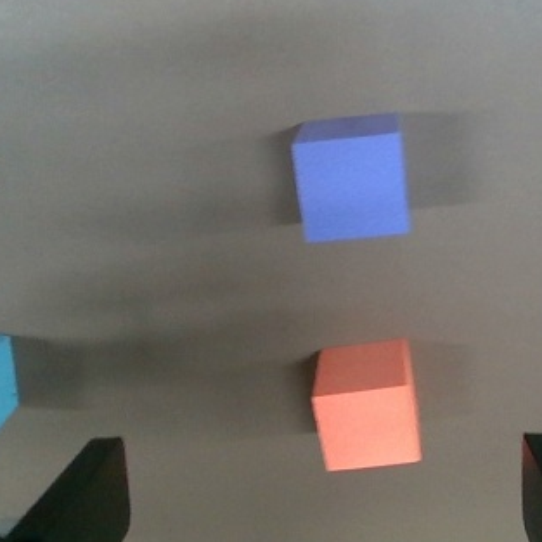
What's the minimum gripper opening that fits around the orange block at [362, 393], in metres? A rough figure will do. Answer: 0.07 m.
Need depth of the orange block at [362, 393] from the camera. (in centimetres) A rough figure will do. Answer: 43 cm.
